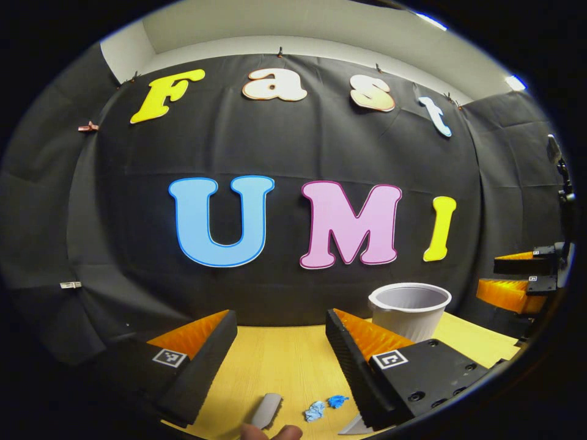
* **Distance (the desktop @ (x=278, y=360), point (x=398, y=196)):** 65.9 cm
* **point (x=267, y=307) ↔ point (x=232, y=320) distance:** 45.8 cm
